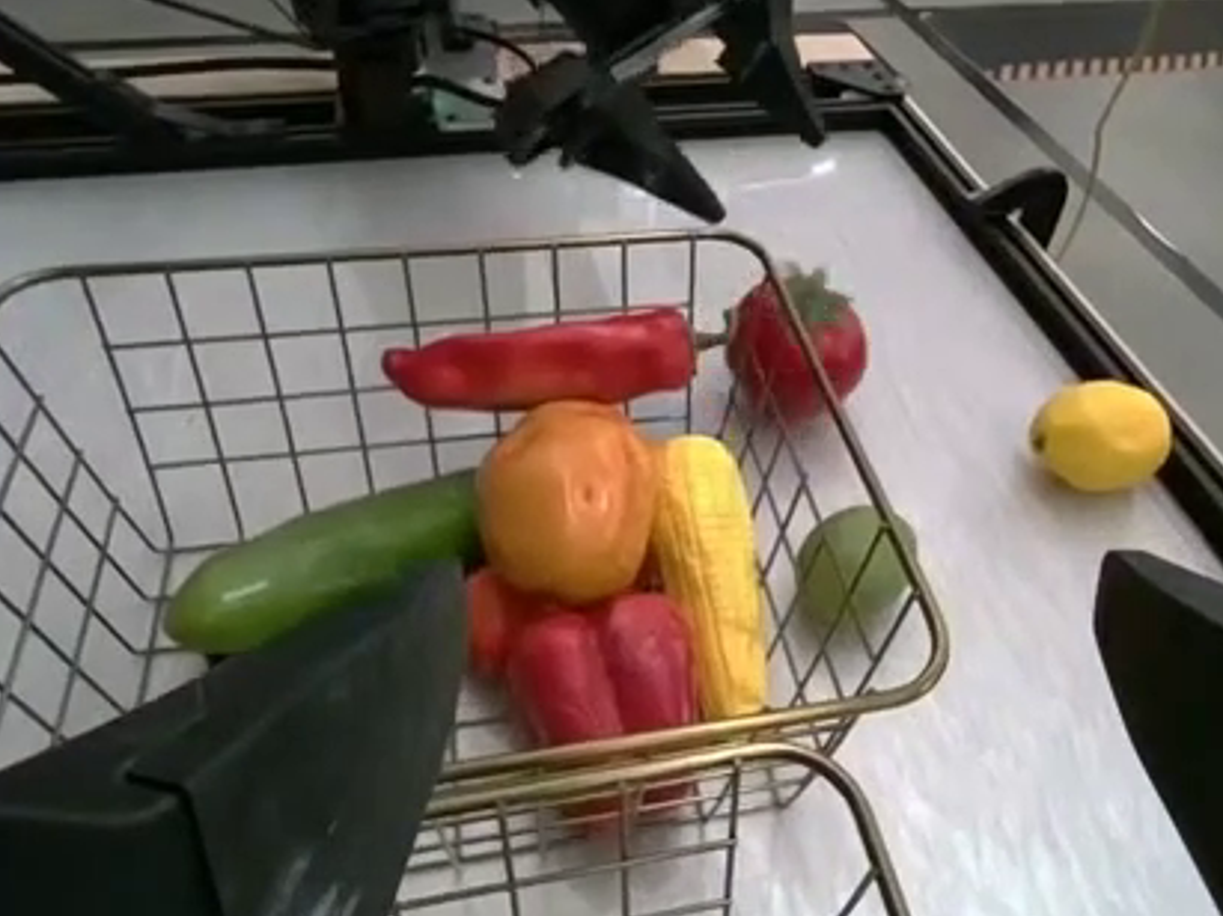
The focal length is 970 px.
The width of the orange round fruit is 6.1 cm.
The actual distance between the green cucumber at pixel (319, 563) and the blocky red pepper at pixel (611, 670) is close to 11.6 cm.
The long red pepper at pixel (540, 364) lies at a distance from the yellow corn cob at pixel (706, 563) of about 9.8 cm.
